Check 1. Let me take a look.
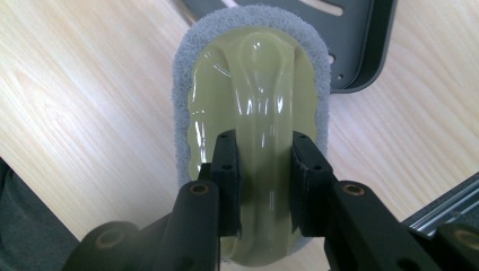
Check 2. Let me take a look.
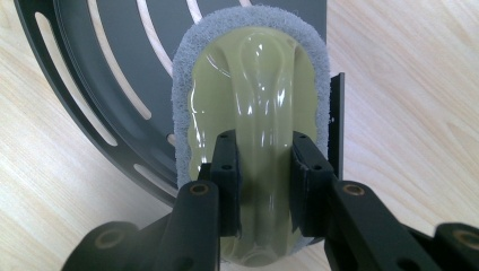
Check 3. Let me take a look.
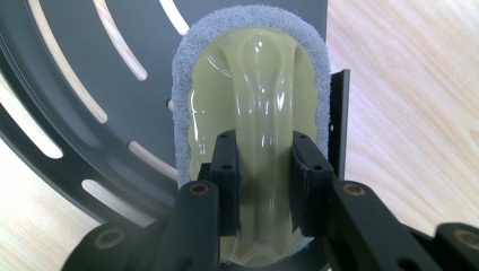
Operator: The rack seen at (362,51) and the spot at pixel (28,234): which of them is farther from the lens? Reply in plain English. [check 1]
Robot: The spot at pixel (28,234), it's more distant.
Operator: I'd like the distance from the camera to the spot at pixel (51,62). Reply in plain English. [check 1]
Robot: Roughly 22.3 centimetres.
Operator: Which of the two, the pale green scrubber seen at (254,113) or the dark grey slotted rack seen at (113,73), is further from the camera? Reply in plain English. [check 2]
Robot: The dark grey slotted rack.
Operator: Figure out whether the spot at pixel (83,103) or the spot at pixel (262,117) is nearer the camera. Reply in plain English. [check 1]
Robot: Pretty sure it's the spot at pixel (262,117).
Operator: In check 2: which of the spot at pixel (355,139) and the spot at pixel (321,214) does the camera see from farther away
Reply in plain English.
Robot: It would be the spot at pixel (355,139).
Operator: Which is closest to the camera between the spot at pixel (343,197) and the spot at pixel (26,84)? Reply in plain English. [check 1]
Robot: That would be the spot at pixel (343,197).
